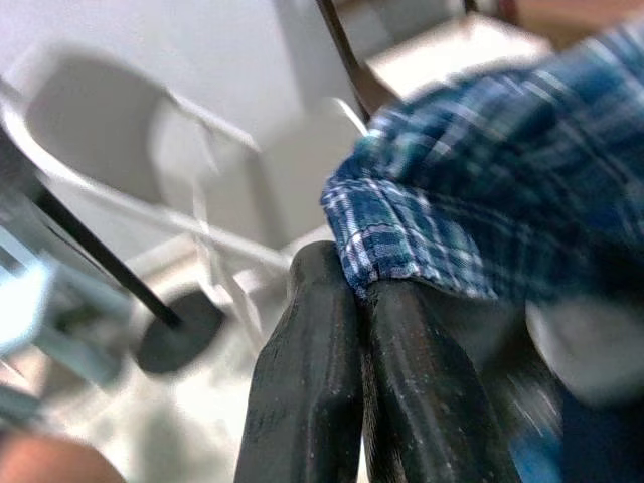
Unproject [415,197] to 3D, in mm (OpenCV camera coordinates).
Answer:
(24, -11, 104)

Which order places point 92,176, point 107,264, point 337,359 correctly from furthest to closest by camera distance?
point 107,264 → point 92,176 → point 337,359

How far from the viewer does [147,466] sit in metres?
0.935

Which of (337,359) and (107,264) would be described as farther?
(107,264)

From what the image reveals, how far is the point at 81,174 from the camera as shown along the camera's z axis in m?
0.455

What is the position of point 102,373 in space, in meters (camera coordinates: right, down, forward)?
(-0.583, 0.357, 1.087)

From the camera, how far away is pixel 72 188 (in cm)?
44.6

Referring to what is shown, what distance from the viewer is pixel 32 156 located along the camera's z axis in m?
0.429

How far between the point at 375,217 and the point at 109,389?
1.252 meters

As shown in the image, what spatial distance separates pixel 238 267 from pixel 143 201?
6.79 inches

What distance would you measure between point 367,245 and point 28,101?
0.588 m

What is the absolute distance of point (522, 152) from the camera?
108 mm

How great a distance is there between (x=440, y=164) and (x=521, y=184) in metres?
0.026

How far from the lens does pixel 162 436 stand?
972mm

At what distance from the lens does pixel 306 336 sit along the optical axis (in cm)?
6.5

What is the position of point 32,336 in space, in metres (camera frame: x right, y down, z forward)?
(-0.663, 0.223, 0.941)

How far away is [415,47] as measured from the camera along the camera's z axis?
3.021 feet

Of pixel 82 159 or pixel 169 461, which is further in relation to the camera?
pixel 169 461

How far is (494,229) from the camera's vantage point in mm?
114

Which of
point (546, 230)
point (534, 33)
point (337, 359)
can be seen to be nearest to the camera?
point (337, 359)

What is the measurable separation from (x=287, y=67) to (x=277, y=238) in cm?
56.7

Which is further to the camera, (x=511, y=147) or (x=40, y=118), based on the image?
(x=40, y=118)
